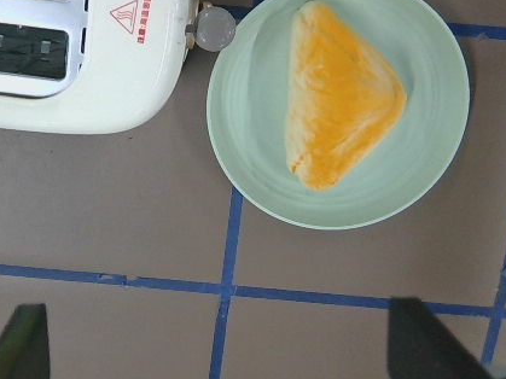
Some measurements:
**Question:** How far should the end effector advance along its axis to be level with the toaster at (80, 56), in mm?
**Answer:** Along the gripper's pointing direction, the toaster at (80, 56) lies ahead of the fingertips by 141mm.

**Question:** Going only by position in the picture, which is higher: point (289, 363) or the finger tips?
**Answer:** The finger tips are higher in the picture.

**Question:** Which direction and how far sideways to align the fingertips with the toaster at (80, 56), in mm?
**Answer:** The off-center distance of the toaster at (80, 56) from the gripper centerline is 60mm to the left.

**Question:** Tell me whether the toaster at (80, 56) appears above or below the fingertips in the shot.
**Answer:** The toaster at (80, 56) appears above the fingertips in the shot.

